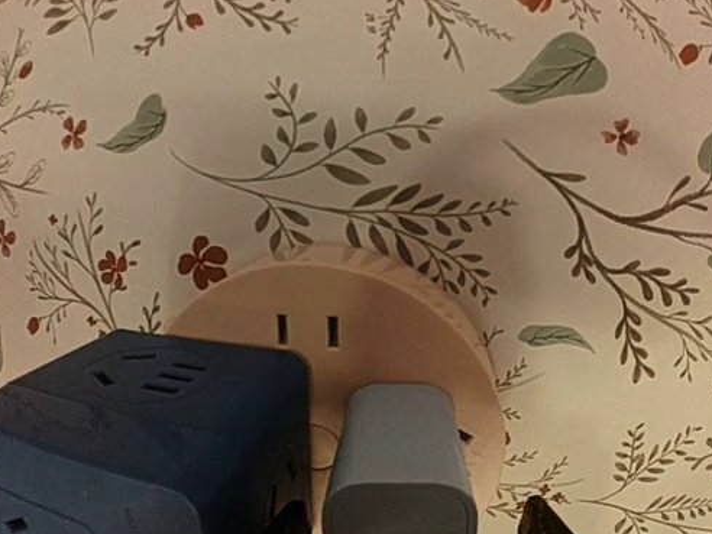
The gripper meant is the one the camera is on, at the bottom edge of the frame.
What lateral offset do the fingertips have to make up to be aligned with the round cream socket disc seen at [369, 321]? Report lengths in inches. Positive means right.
-0.4
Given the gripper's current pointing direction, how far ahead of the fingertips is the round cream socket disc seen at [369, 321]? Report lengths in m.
0.038
